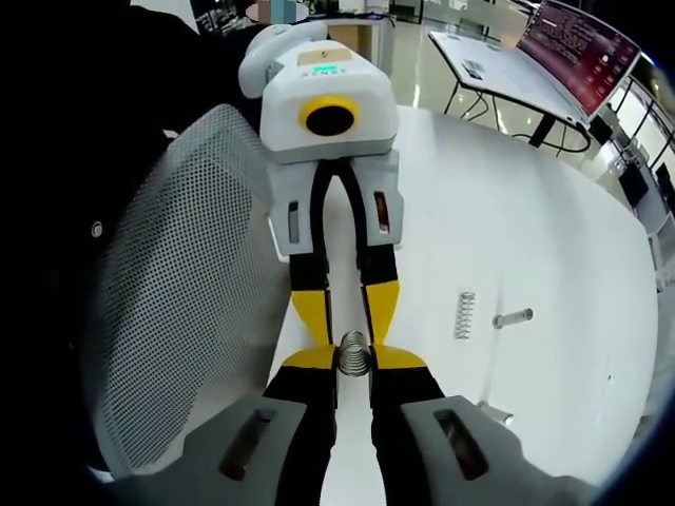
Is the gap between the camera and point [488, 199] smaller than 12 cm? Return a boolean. False
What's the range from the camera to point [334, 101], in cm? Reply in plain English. In camera coordinates, point [334, 101] has a depth of 7.7 cm.
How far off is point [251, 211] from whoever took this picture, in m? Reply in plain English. Seen from the camera, point [251, 211] lies at a depth of 0.222 m.
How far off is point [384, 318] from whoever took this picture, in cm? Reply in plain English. From where the picture was taken, point [384, 318] is about 12.9 cm away.
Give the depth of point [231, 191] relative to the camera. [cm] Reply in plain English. Point [231, 191] has a depth from the camera of 19.3 cm.
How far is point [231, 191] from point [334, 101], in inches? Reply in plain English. The distance separating point [231, 191] and point [334, 101] is roughly 6.2 in.
